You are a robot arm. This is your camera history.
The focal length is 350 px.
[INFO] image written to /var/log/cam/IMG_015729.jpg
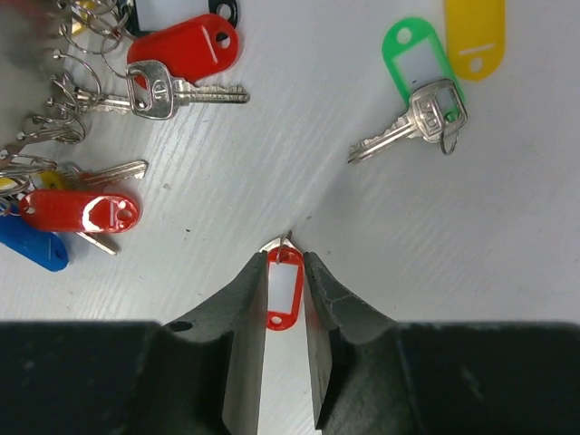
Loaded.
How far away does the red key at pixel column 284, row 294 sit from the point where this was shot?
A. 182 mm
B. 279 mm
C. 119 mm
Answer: A
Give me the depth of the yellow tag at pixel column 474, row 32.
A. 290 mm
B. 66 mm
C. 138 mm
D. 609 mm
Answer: C
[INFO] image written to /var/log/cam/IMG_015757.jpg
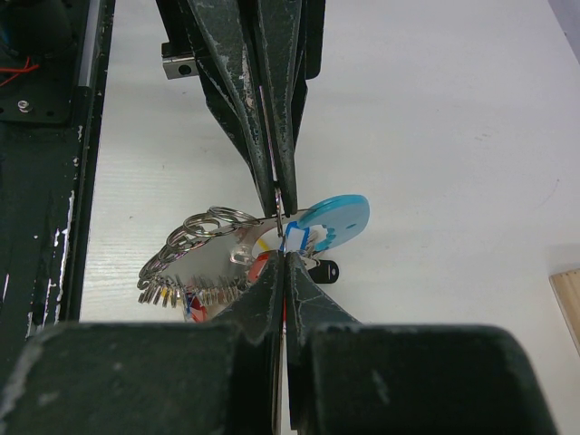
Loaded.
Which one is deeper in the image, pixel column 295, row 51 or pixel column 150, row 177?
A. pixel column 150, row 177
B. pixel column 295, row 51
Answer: A
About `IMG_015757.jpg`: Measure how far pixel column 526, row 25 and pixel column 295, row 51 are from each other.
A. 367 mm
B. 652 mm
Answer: B
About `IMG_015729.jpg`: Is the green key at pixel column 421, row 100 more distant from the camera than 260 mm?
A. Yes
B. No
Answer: B
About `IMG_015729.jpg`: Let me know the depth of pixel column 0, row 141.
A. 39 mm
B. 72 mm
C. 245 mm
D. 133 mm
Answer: D
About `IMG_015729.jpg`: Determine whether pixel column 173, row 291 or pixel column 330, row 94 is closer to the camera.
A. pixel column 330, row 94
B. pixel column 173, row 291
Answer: A
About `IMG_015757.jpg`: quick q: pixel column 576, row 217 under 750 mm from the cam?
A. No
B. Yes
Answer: B
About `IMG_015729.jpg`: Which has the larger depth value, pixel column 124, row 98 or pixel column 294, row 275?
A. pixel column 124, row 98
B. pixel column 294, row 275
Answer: B
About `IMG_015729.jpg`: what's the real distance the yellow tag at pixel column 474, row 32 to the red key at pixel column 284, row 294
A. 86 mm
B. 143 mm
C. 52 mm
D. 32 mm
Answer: B
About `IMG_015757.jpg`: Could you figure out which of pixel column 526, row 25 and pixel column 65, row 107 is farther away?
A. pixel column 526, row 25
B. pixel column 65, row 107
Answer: A
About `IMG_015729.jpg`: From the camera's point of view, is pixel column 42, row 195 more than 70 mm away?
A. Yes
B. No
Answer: A
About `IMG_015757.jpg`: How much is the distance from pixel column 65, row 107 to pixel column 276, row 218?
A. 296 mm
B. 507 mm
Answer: A
